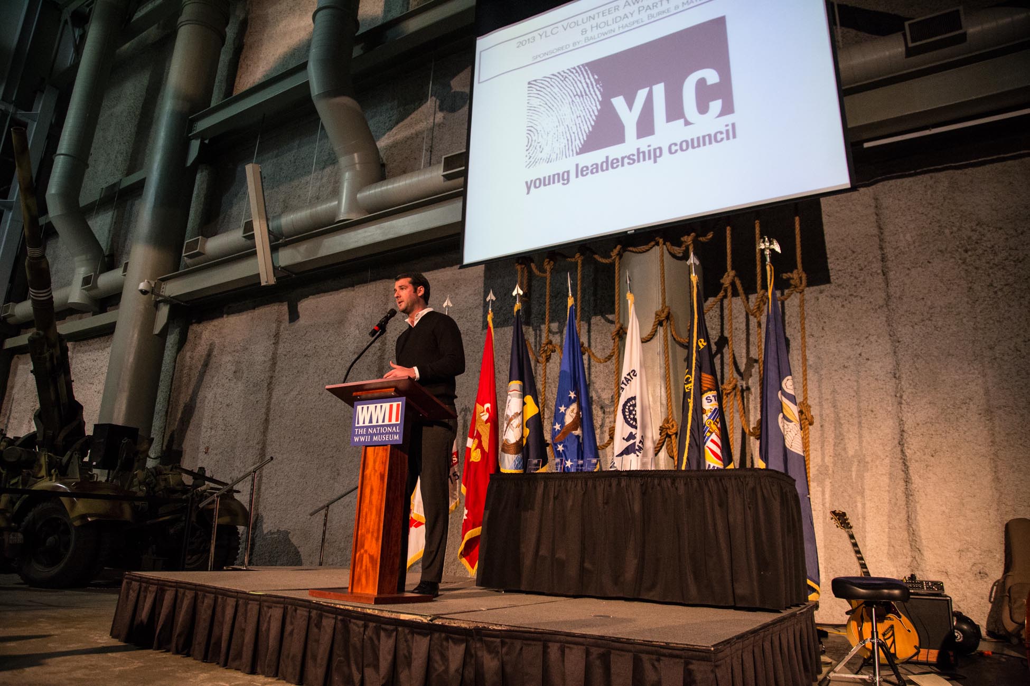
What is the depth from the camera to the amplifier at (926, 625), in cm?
282.6
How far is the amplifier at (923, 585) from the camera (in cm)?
298.4
